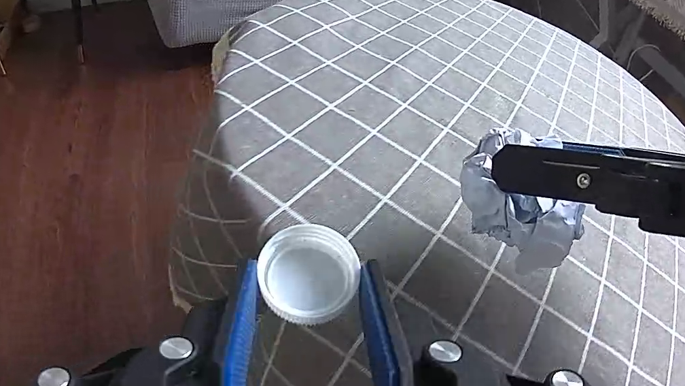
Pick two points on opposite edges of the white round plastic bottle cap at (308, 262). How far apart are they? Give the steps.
Physical size ≈ 3.0 cm
Opposite edges: (308, 224), (308, 324)
Apparent size = 324 − 224 = 100 px
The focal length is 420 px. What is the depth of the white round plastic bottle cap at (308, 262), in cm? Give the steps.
Depth = focal length × physical size / apparent size = 420 × 3.0 / 100 = 12.6 cm
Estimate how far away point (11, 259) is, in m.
0.671
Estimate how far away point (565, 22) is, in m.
1.343
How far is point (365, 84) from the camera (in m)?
0.281
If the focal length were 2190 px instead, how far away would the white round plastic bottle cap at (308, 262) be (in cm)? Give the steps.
Depth = focal length × physical size / apparent size = 2190 × 3.0 / 100 = 65.7 cm
